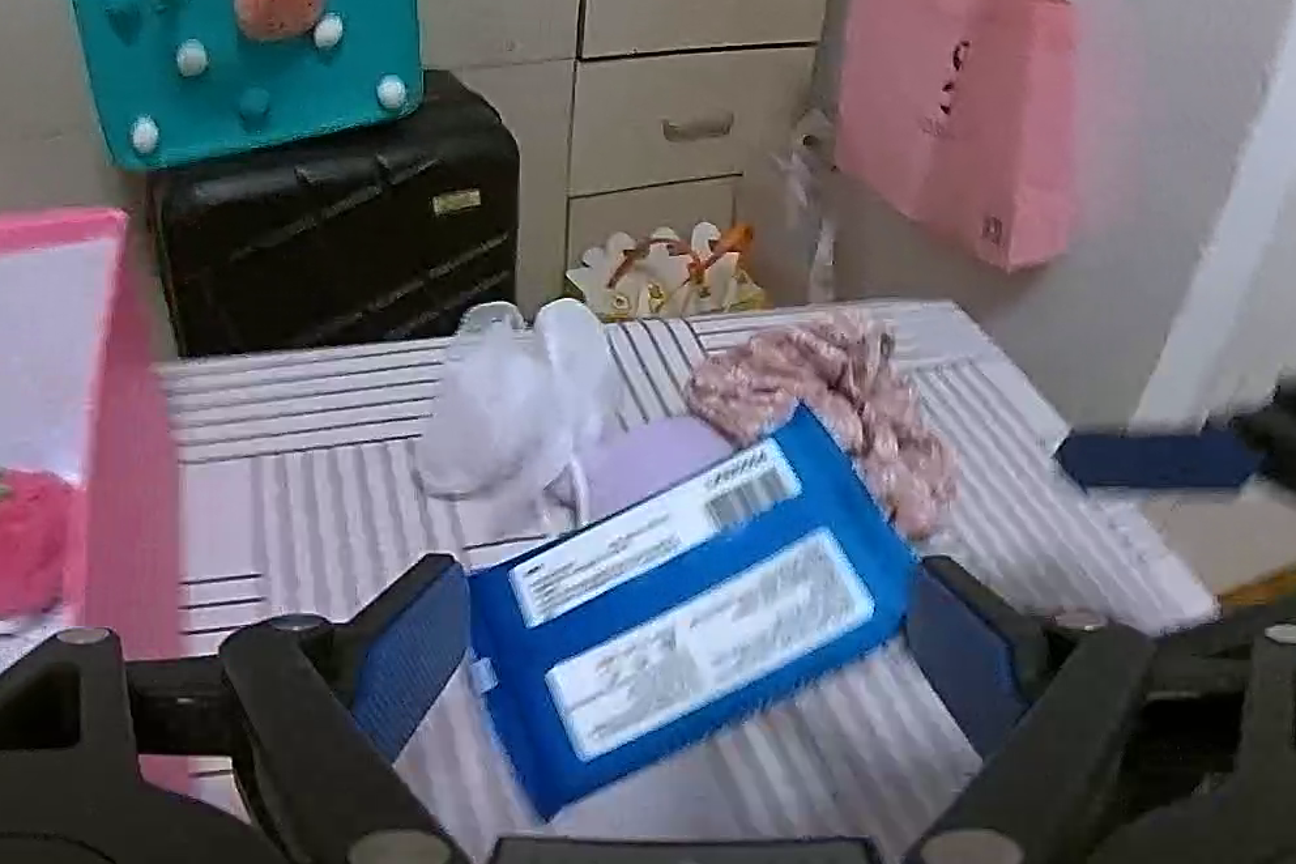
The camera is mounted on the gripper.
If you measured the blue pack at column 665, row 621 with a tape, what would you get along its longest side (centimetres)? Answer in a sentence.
In real life, the blue pack at column 665, row 621 is about 13 centimetres long.
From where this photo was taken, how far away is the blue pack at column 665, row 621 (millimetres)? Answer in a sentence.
The camera is separated from the blue pack at column 665, row 621 by 267 millimetres.
